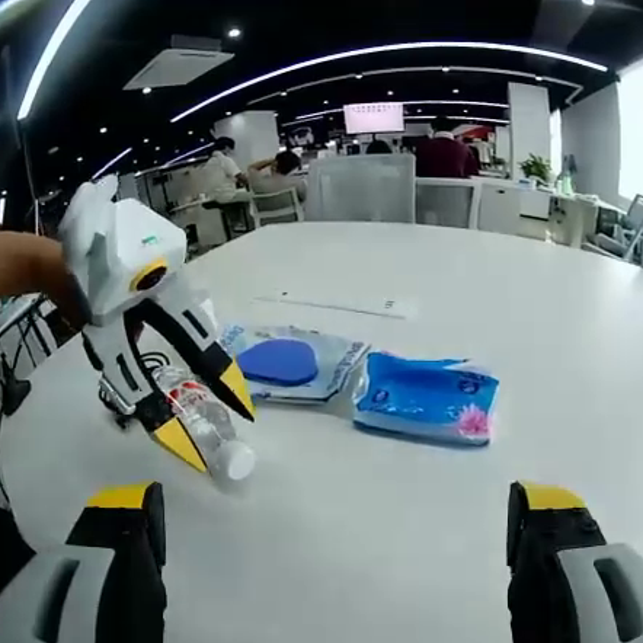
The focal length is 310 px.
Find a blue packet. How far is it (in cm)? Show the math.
Position in the image: (426, 394)
Endpoints: (420, 439), (430, 359)
Size in the image = √((430 - 420)² + (439 - 359)²) = 81 px
Actual size ≈ 7.9 cm
Distance = focal length × actual size / size in the image = 310 × 7.9 / 81 = 30.2 cm
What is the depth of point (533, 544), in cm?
6.7
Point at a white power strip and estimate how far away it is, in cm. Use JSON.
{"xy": [332, 303], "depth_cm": 52.9}
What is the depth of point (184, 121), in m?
3.94
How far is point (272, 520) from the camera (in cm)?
23.5
